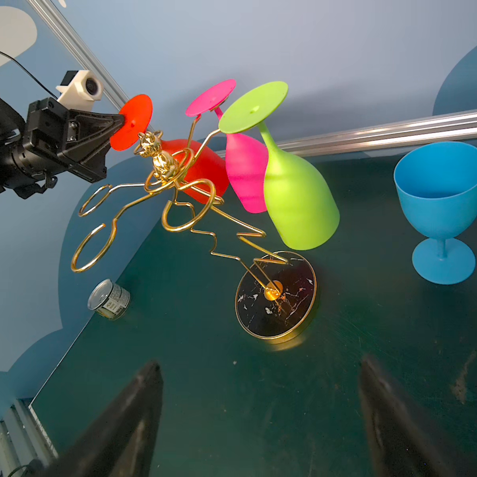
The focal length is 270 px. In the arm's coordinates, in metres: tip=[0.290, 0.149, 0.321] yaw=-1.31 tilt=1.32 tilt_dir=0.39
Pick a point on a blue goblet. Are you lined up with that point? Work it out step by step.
Blue goblet: at (439, 174)
Going straight down, the gripper lands at: (384, 474)
Gap right in the image ≈ 0.167 m
Gap up in the image ≈ 0.238 m
Image right, in the arm's axes = (cos(yaw), sin(yaw)) = (cos(-1.31), sin(-1.31)) = (0.258, -0.966)
Image up, in the arm's axes = (-sin(yaw), cos(yaw)) = (0.966, 0.258)
Move = gap right * image right + gap up * image up = 0.167 * (0.258, -0.966) + 0.238 * (0.966, 0.258) = (0.273, -0.100) m
Goal = tip + move = (0.290, 0.149) + (0.273, -0.100) = (0.563, 0.049) m
Distance to move = sqrt(0.273^2 + (-0.100)^2) = 0.291 m
Lined up (within 0.02 m)? 0.291 >= 0.02, so no
